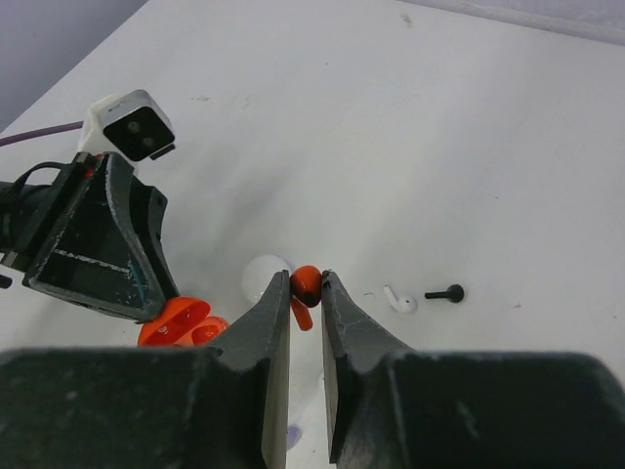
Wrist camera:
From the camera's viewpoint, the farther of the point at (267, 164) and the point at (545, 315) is the point at (267, 164).
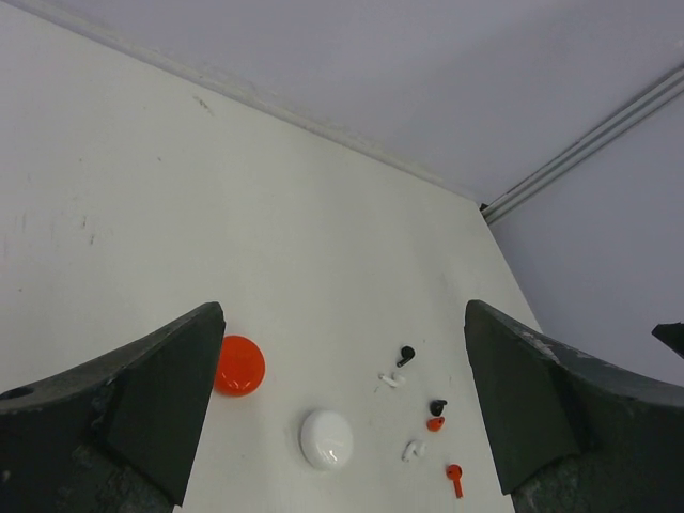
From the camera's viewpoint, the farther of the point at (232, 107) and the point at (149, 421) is the point at (232, 107).
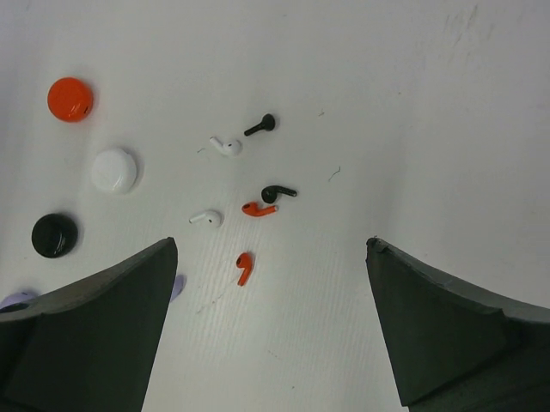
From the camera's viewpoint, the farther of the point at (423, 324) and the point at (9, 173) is the point at (9, 173).
